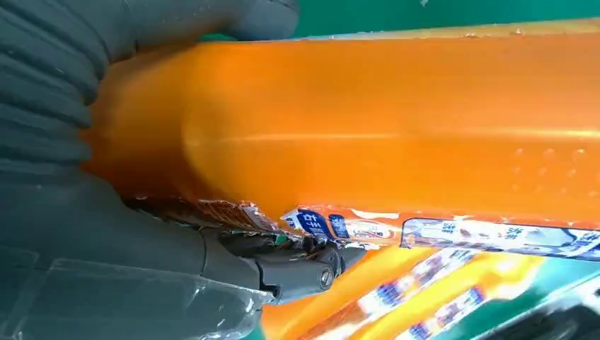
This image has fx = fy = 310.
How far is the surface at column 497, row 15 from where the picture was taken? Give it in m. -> About 0.18m.
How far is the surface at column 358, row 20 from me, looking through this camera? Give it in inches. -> It's 6in away.
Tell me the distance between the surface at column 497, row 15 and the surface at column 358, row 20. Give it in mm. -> roughly 88mm
